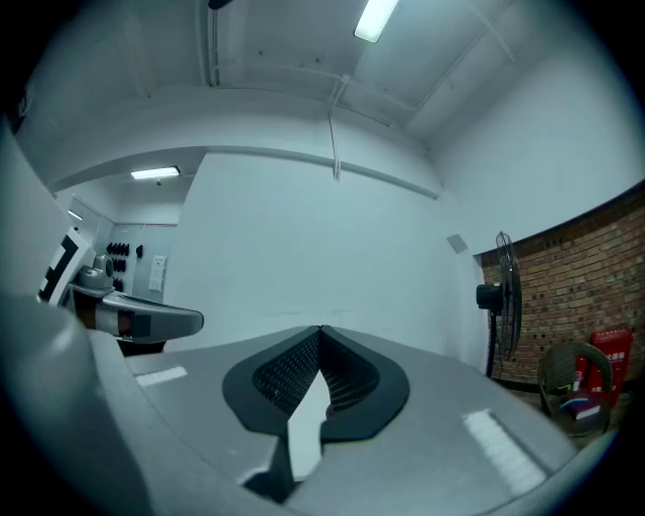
Which is closer to the camera if you compare pixel 209,323 and pixel 426,205? Tell me briefly. In the comparison between pixel 209,323 and pixel 426,205, the closer to the camera is pixel 209,323.
Which is closer to the camera if you compare pixel 435,237 and pixel 206,211? Tell me briefly. In the comparison between pixel 435,237 and pixel 206,211, the closer to the camera is pixel 206,211.
Which is closer to the camera if you compare pixel 345,125 and pixel 281,264? Tell me briefly. In the comparison between pixel 345,125 and pixel 281,264, the closer to the camera is pixel 281,264.
Report the depth value at pixel 254,119. Tell me briefly. Seen from the camera, pixel 254,119 lies at a depth of 39.5 inches.
Please estimate how far pixel 206,211 lies from pixel 209,323. Tell me briefly. The straight-line distance between pixel 206,211 and pixel 209,323 is 25.2 inches.
How distant is pixel 281,264 from pixel 426,205? Tell me briefly. Pixel 426,205 and pixel 281,264 sit about 61.0 inches from each other.
Please give distance of pixel 254,119 from pixel 435,237. Tell me briefly. Measured point to point, pixel 254,119 and pixel 435,237 are 78.8 inches apart.
